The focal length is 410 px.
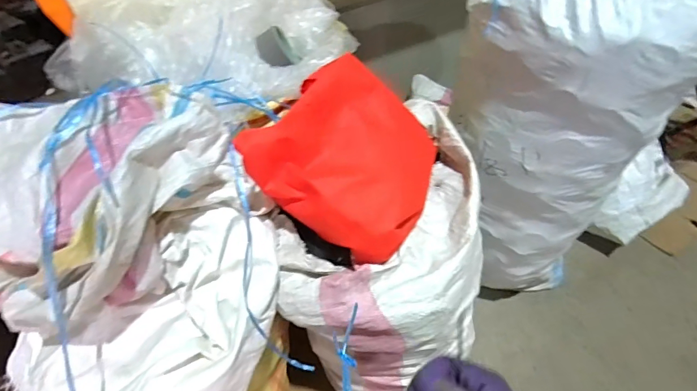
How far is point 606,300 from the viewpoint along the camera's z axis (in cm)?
135.0

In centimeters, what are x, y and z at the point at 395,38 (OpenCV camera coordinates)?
(18.1, -60.5, 155.7)

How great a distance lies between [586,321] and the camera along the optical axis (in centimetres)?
131.1

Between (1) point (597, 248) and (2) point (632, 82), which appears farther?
(1) point (597, 248)

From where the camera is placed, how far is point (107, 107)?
56.2cm

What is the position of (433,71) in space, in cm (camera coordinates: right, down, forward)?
(34.5, -50.3, 164.5)

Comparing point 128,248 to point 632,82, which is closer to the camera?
point 128,248

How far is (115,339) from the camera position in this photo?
60.1 cm

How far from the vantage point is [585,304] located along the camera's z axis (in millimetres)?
1355

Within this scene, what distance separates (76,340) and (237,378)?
23.6 centimetres

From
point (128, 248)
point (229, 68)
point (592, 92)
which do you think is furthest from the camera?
point (229, 68)

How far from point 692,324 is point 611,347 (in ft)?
0.883

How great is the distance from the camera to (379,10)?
1.470 m

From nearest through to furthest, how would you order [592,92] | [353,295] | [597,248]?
[353,295] < [592,92] < [597,248]

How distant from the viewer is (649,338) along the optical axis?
1249mm

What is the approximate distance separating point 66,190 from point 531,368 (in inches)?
49.01

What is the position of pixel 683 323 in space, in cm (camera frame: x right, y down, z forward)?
(103.3, 39.6, 125.3)

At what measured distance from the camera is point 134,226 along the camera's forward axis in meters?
0.486

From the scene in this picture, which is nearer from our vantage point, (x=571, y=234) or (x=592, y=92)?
(x=592, y=92)

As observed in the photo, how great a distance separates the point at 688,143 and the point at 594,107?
4.463ft

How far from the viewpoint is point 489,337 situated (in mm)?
1248

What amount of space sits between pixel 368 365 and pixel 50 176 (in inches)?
24.12

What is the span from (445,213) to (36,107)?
0.651 meters
